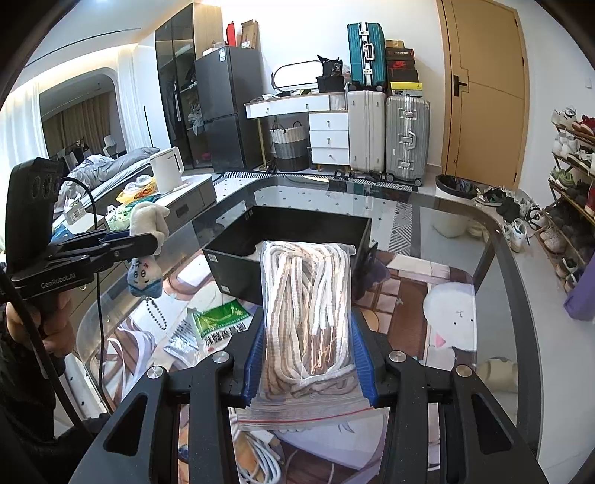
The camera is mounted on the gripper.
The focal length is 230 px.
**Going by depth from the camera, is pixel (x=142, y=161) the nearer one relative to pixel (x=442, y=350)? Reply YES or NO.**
NO

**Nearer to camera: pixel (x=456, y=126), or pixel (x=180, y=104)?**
Pixel (x=456, y=126)

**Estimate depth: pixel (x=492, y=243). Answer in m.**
Approximately 0.35m

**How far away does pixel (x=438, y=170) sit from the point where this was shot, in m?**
Approximately 1.92m

